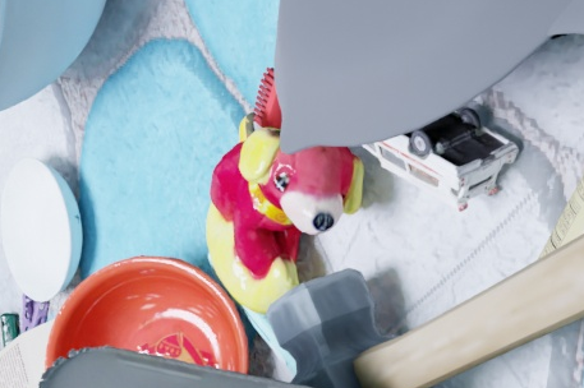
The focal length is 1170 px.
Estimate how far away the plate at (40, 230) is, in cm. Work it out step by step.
Endpoints: (39, 160), (39, 301)
True size ≈ 10.3 cm
Size in the image = 301 - 160 = 141 px
Distance from the camera = focal length · true size / size in the image = 1170 · 10.3 / 141 = 85.5 cm
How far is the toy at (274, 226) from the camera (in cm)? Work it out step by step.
Endpoints: (341, 147), (248, 312)
True size ≈ 10.2 cm
Size in the image = √((341 - 248)² + (312 - 147)²) = 189 px
Distance from the camera = focal length · true size / size in the image = 1170 · 10.2 / 189 = 63.1 cm
